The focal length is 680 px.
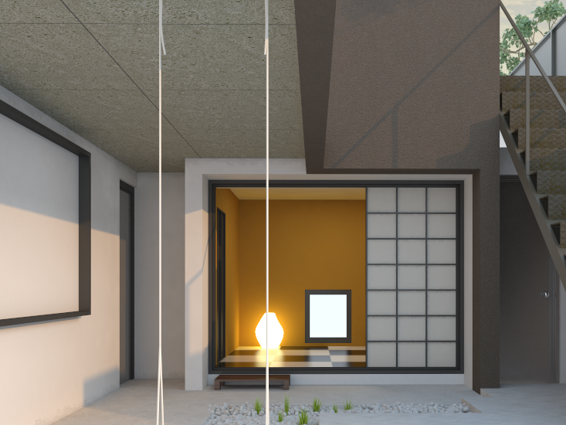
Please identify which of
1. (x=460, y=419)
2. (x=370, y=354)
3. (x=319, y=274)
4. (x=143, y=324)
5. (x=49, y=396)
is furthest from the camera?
(x=319, y=274)

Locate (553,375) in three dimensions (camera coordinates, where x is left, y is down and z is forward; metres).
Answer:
(-2.59, 1.55, 6.29)

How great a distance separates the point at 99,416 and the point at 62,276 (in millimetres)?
1087

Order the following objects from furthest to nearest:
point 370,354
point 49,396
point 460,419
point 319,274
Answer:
point 319,274 → point 370,354 → point 49,396 → point 460,419

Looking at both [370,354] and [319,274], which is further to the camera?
[319,274]

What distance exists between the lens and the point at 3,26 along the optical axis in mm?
3346

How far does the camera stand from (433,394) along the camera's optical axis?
597 cm

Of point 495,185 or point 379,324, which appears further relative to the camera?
point 379,324

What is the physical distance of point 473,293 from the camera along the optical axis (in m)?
6.27

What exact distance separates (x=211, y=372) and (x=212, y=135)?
247 cm

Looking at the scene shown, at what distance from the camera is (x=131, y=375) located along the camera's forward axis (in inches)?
281

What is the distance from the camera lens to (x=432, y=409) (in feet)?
16.9

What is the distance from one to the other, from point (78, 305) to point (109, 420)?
3.24 feet

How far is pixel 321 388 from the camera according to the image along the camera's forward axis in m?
6.40

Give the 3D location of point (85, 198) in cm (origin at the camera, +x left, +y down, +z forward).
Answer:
(155, -10, 552)

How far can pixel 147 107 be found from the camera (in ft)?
15.5

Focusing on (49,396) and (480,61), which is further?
(480,61)

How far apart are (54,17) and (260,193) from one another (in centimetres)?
594

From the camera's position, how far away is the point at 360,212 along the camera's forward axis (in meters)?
9.63

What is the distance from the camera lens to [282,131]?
213 inches

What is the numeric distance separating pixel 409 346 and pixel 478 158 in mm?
1994

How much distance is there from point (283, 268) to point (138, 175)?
2.90 meters

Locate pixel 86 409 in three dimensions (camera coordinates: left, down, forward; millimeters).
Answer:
(1563, 1565, 5375)
